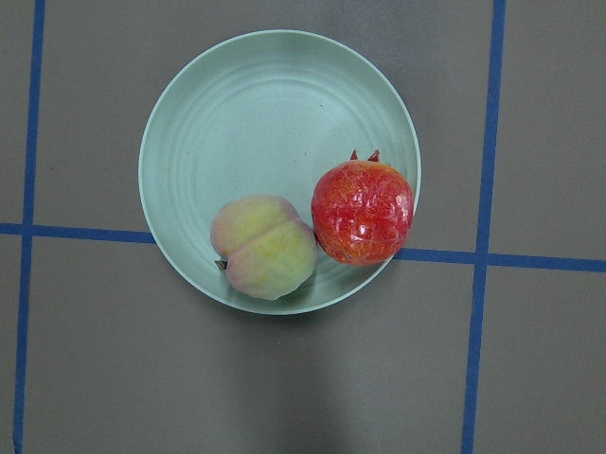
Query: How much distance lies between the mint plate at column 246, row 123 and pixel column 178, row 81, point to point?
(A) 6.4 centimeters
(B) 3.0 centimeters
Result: A
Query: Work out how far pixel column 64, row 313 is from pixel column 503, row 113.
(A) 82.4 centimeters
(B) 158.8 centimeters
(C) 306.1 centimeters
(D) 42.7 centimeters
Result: D
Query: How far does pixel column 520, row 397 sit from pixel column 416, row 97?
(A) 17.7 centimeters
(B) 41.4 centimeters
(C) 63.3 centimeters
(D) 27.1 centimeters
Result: D
